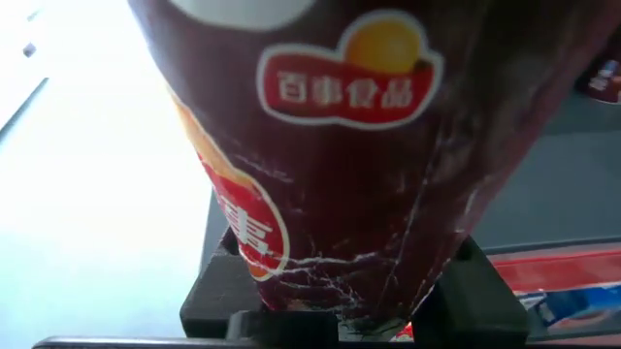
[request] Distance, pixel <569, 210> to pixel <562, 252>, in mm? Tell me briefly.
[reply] distance from pixel <569, 210> to pixel <562, 252> is roughly 49 millimetres
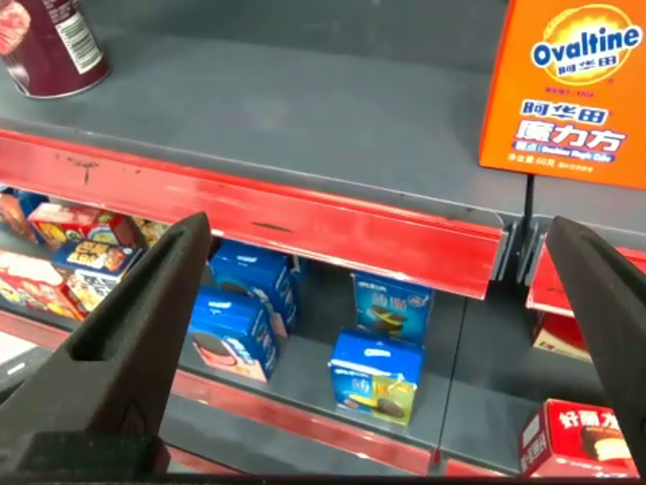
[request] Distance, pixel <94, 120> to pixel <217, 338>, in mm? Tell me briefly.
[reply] distance from pixel <94, 120> to pixel <217, 338> is roughly 297 millimetres
